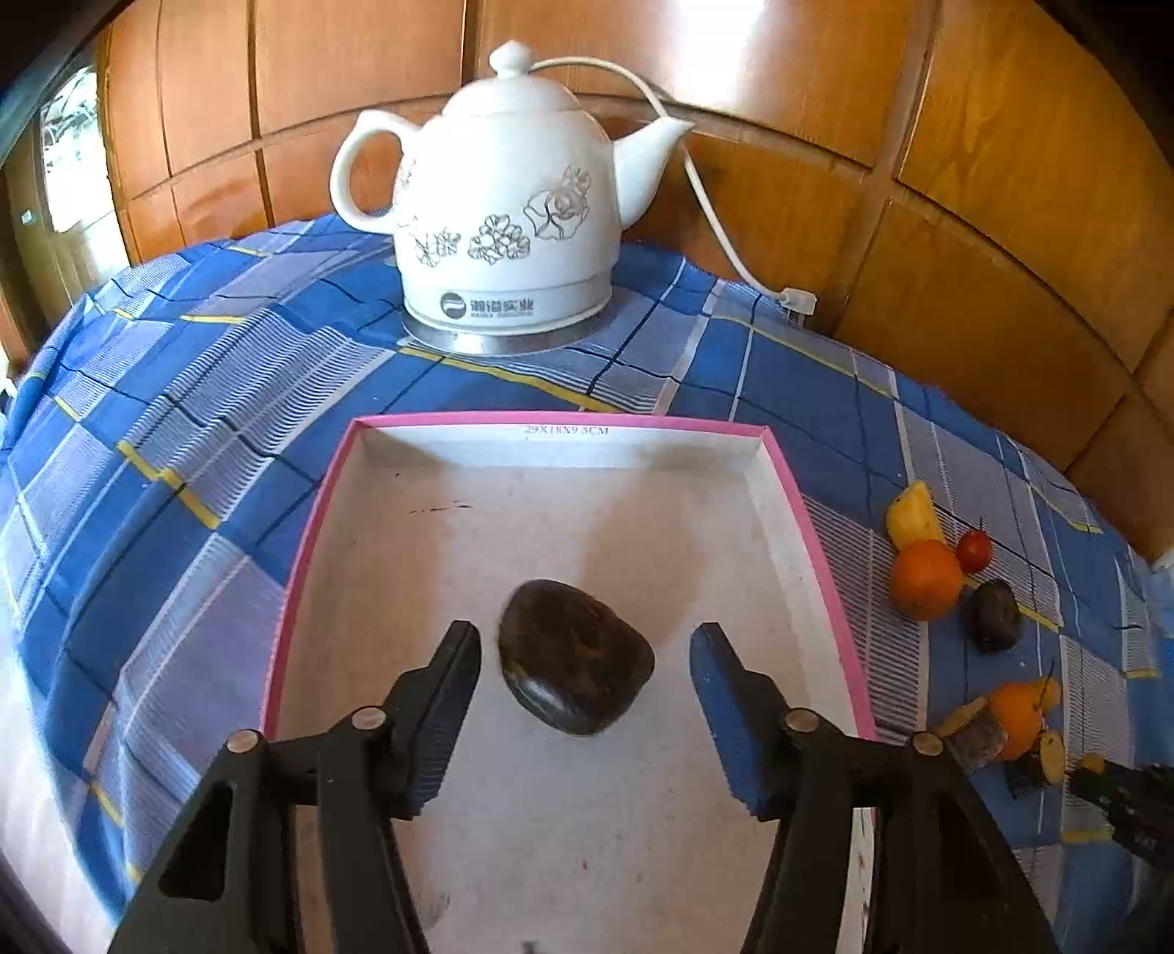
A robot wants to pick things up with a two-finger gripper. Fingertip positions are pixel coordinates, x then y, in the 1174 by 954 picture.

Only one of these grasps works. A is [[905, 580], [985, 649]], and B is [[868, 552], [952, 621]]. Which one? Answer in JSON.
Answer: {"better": "B", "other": "finger_hits_object"}

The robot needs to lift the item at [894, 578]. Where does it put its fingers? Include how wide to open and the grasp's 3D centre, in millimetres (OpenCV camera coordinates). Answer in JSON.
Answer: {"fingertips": [[858, 552], [958, 627]], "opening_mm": 76, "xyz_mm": [162, 39, 177]}

